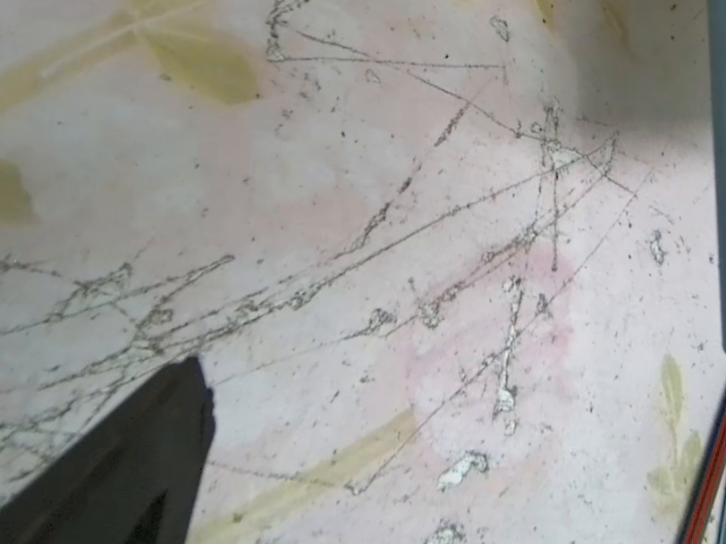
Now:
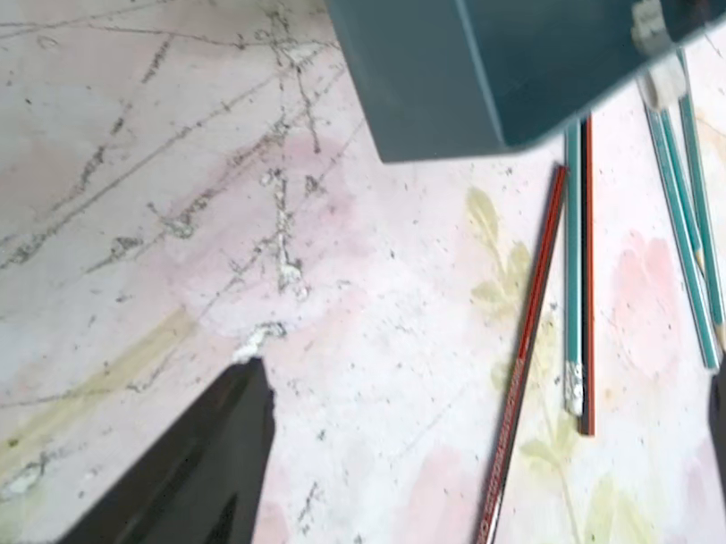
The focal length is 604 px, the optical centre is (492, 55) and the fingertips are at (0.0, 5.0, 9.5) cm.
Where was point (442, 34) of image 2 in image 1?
out of view
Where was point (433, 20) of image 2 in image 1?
out of view
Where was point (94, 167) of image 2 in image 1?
[377, 223]
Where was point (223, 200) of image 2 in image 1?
[469, 296]
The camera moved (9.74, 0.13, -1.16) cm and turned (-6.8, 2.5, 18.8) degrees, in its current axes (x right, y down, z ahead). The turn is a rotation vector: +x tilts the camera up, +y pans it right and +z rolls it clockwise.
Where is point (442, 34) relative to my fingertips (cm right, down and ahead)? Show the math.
Match in image 1: out of view, so can't triangulate
Estimated depth ≈ 12.8 cm
Right of the camera = (x - centre x) * depth / focal length = (442 - 492) * 12.8 / 604 = -1.1 cm
Down from the camera = (y - centre y) * depth / focal length = (34 - 55) * 12.8 / 604 = -0.4 cm
Offset = (right, down, depth) - fingertips = (-1.1, -0.4, 12.8) - (0.0, 5.0, 9.5) = (-1.1, -5.4, 3.3) cm
Would the fingertips close on that exact spot? no
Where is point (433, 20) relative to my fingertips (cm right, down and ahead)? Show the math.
Match in image 1: out of view, so can't triangulate
Estimated depth ≈ 12.9 cm
Right of the camera = (x - centre x) * depth / focal length = (433 - 492) * 12.9 / 604 = -1.3 cm
Down from the camera = (y - centre y) * depth / focal length = (20 - 55) * 12.9 / 604 = -0.7 cm
Offset = (right, down, depth) - fingertips = (-1.3, -0.7, 12.9) - (0.0, 5.0, 9.5) = (-1.3, -5.7, 3.4) cm
Would the fingertips close on that exact spot? no
